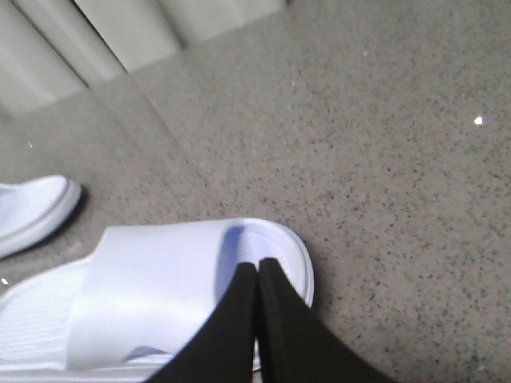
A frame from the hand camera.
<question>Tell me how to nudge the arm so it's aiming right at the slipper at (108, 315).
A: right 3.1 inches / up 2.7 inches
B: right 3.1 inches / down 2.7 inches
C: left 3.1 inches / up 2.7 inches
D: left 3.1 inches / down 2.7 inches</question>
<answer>D: left 3.1 inches / down 2.7 inches</answer>
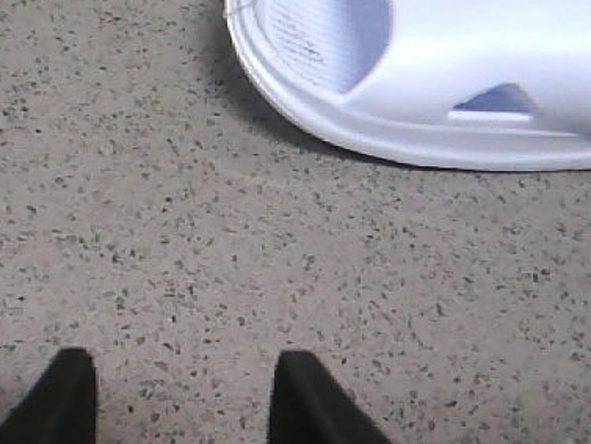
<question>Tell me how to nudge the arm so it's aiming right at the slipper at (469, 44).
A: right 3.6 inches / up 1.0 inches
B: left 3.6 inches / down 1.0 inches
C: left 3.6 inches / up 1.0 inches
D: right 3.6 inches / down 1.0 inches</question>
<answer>A: right 3.6 inches / up 1.0 inches</answer>
